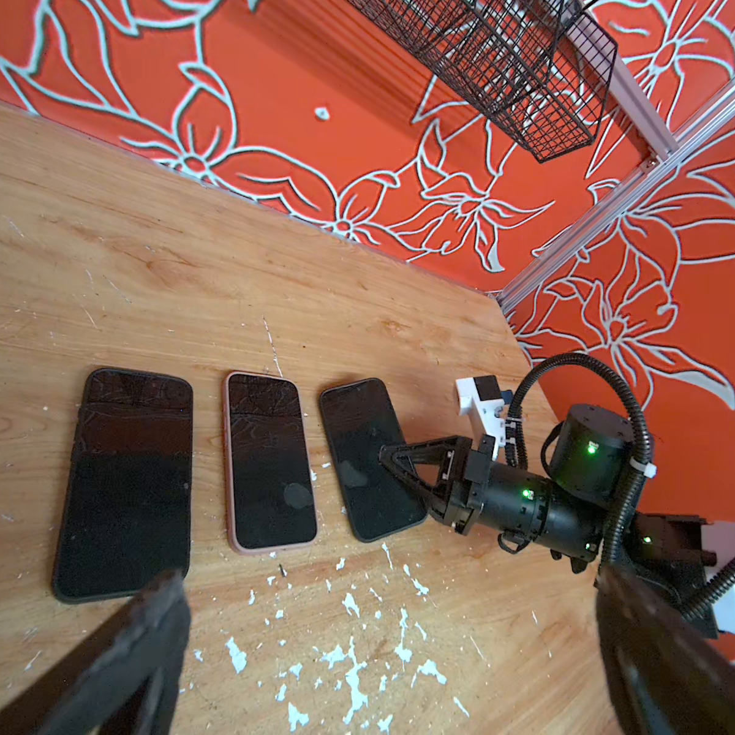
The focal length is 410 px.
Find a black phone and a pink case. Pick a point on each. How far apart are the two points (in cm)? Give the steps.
Black phone: at (267, 463), depth ≈ 35.3 cm
Pink case: at (231, 516), depth ≈ 31.4 cm
Gap across the image ≈ 3.3 cm
Depth gap = 35.3 − 31.4 = 3.9 cm
Distance = √(gap across the image² + depth gap²) = √(3.3² + 3.9²) = 5.1 cm
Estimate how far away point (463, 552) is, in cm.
44.6
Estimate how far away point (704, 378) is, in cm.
67.8
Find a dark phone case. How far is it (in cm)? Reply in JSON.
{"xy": [125, 463], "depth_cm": 28.8}
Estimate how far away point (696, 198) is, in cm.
71.7
